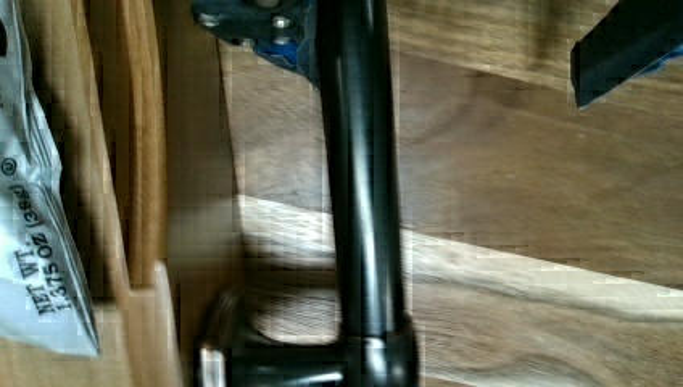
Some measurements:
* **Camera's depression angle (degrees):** 82
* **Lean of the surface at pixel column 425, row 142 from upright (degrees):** 90
